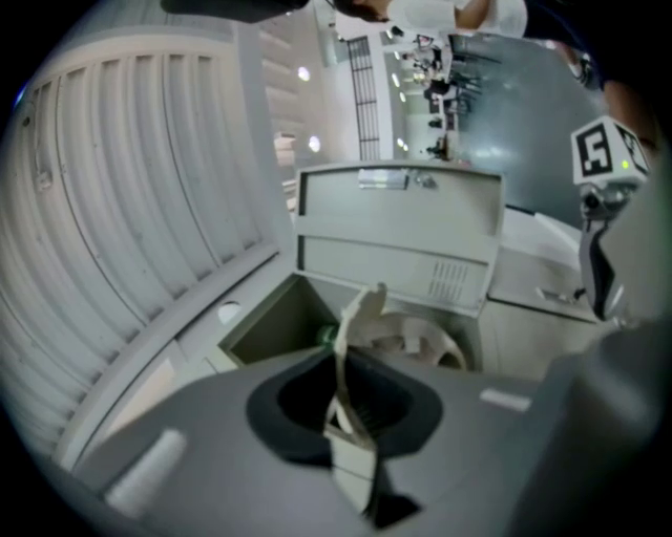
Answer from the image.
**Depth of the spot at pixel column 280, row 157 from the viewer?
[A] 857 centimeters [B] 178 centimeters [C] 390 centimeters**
[C]

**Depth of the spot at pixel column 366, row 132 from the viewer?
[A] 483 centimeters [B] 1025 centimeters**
[A]

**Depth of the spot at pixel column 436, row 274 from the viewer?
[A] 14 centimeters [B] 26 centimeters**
[B]

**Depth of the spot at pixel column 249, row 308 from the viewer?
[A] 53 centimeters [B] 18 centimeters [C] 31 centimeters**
[C]

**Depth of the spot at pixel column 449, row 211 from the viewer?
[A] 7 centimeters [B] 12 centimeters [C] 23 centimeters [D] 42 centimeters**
[C]

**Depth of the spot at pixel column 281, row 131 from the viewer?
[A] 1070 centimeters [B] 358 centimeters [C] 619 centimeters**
[B]

